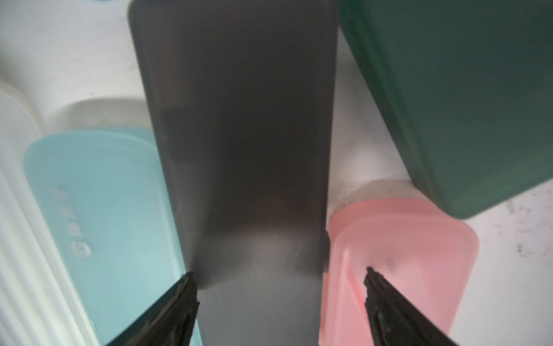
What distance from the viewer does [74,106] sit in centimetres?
9.4

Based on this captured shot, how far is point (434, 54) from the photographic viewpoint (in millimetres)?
67

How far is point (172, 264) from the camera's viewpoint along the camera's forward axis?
0.126 meters

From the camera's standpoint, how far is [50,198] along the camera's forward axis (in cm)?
11.2

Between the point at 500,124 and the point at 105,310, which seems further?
the point at 105,310

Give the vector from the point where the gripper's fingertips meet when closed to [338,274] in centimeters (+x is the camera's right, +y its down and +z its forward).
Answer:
(3.6, 0.6, 1.9)

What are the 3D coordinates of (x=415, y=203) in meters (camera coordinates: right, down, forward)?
(0.076, 0.016, 0.106)

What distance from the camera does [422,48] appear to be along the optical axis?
2.64 inches

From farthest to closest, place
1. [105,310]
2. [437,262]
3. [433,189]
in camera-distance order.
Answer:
[105,310], [437,262], [433,189]

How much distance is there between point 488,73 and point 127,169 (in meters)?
0.164

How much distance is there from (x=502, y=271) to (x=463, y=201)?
0.088m

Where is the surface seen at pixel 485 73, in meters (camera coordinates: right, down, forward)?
(0.074, -0.033, 0.069)

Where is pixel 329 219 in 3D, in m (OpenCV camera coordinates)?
(0.031, 0.025, 0.112)

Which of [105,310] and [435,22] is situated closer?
[435,22]

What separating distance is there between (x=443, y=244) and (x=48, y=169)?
225 millimetres

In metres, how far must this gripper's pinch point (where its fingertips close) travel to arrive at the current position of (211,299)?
0.034

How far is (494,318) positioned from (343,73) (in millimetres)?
189

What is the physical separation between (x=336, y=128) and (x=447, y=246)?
9.4cm

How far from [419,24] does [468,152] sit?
0.049 m

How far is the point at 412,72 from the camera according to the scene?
0.228ft

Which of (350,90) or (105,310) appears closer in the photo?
(350,90)

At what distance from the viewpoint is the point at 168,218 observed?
0.375 feet

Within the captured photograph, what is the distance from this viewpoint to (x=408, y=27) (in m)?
0.066

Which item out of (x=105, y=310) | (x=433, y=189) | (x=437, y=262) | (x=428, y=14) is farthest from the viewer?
(x=105, y=310)

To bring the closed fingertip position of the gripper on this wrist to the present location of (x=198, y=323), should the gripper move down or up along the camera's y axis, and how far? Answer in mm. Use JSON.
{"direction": "down", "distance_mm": 24}

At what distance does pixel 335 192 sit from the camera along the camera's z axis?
0.107m

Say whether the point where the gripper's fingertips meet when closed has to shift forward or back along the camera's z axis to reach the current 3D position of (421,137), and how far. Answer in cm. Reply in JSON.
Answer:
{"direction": "back", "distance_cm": 1.9}
